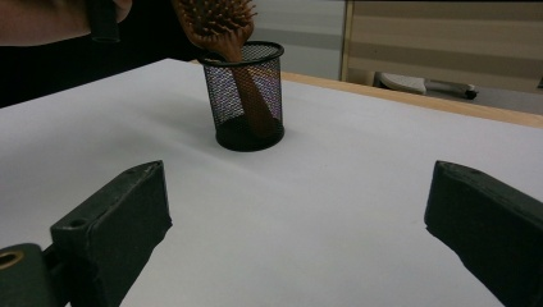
what depth is the point at column 254, row 269 at
(a) 18.8cm
(b) 26.3cm
(a) 18.8cm
Estimate how far from the lens the point at column 231, row 151 is.
(a) 17.4cm
(b) 31.1cm
(c) 55.7cm
(d) 9.7cm
(b) 31.1cm
Depth comparison between the brush at column 214, row 22 and the point at column 465, row 96: which is farther?
(a) the point at column 465, row 96
(b) the brush at column 214, row 22
(a) the point at column 465, row 96
whats closer to the camera the point at column 63, row 169 or the point at column 140, row 189
(a) the point at column 140, row 189
(b) the point at column 63, row 169
(a) the point at column 140, row 189
camera to the cup at column 247, row 96 distance pls
(a) 19.2cm
(b) 13.1cm
(c) 41.0cm
(d) 28.1cm
(d) 28.1cm
How far is the cup at column 247, row 96 to the brush at column 214, row 22?
(a) 4.3cm
(b) 18.0cm
(c) 36.9cm
(d) 8.8cm
(d) 8.8cm
How far is the point at column 322, row 59 from me, looking through this camera?
(a) 283.7cm
(b) 152.6cm
(b) 152.6cm
i need the depth for the point at column 397, row 67
(a) 136.5cm
(b) 90.2cm
(a) 136.5cm
